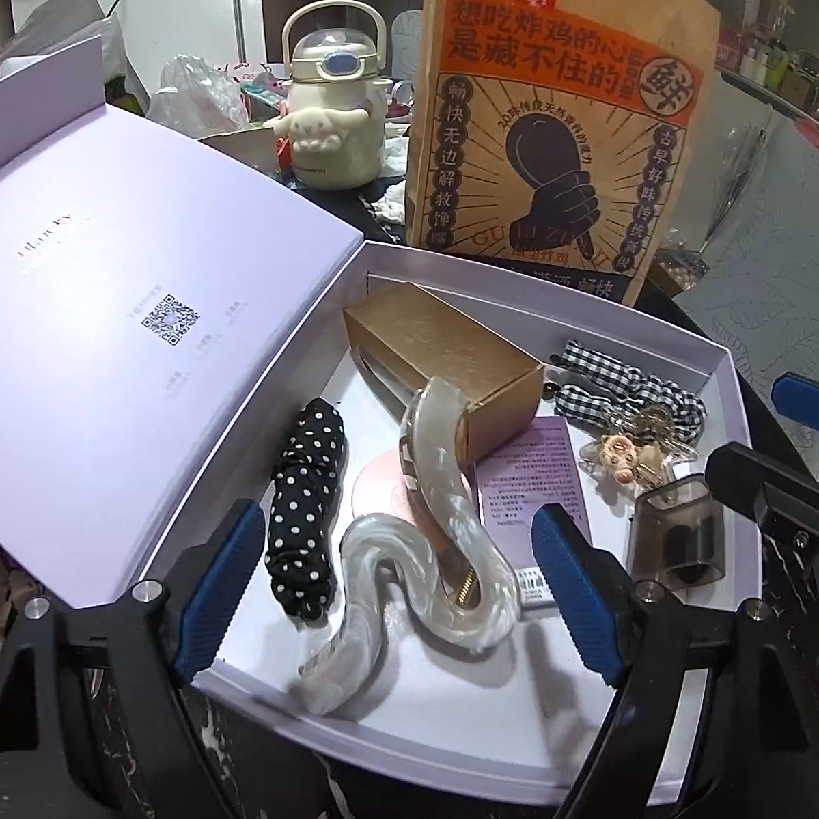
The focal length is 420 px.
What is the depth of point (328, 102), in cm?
29.2
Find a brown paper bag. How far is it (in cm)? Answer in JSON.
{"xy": [565, 77], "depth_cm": 14.2}
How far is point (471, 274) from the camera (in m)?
0.216
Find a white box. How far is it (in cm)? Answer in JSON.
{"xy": [98, 444], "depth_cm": 12.1}
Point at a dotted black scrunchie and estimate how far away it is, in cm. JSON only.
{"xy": [307, 472], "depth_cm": 17.1}
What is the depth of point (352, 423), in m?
0.213
